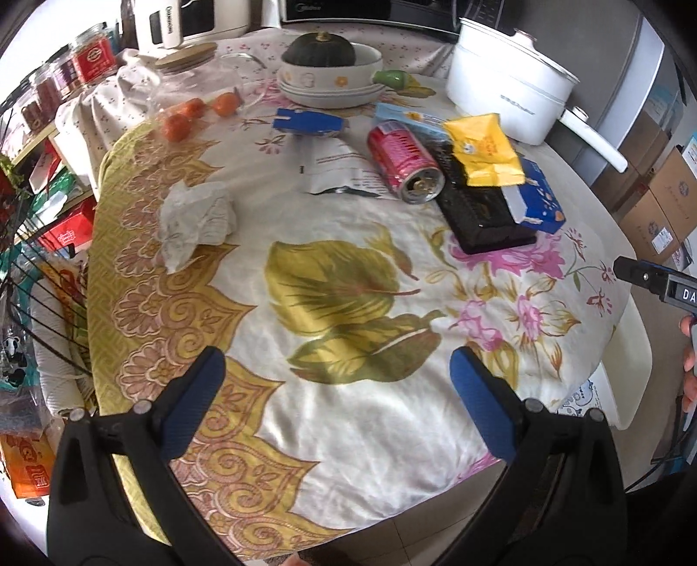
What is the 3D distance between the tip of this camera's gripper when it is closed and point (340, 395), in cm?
5.9

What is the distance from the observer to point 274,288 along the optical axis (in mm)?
201

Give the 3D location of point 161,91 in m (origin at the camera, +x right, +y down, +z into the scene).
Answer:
(-0.219, -0.228, 0.220)

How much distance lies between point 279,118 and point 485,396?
264mm

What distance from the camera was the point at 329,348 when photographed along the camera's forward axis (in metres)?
0.18

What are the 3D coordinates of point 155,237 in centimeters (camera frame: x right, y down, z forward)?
(-17.4, -3.5, 21.4)

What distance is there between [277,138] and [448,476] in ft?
1.25

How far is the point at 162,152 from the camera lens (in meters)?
0.28

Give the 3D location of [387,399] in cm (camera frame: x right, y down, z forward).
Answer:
(3.5, 8.5, 16.5)

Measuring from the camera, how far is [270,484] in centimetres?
13.2

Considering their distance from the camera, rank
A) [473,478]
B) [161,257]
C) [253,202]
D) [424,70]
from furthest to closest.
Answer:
[424,70] → [253,202] → [161,257] → [473,478]

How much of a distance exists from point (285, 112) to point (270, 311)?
0.610 ft

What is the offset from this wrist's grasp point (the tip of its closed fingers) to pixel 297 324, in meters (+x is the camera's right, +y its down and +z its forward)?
(-0.028, 0.001, 0.058)

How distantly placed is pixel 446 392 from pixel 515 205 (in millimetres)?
173

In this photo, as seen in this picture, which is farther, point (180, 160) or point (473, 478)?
point (180, 160)

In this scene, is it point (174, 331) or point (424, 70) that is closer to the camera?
point (174, 331)

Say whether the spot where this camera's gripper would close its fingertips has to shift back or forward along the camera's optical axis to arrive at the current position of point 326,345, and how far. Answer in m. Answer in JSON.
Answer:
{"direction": "forward", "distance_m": 0.051}

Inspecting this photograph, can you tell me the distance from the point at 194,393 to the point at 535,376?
0.810ft

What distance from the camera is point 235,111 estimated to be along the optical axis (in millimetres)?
328

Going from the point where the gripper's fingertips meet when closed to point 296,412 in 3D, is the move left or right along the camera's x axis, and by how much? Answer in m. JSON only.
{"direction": "left", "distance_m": 0.026}

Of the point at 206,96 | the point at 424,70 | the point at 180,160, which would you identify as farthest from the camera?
the point at 424,70

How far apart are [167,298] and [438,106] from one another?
47.8 centimetres

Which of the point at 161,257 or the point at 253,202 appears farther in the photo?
the point at 253,202

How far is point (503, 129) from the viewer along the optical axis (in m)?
0.33

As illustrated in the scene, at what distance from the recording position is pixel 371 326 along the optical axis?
0.630 feet

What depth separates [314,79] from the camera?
0.28 metres

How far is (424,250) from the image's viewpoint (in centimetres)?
22.8
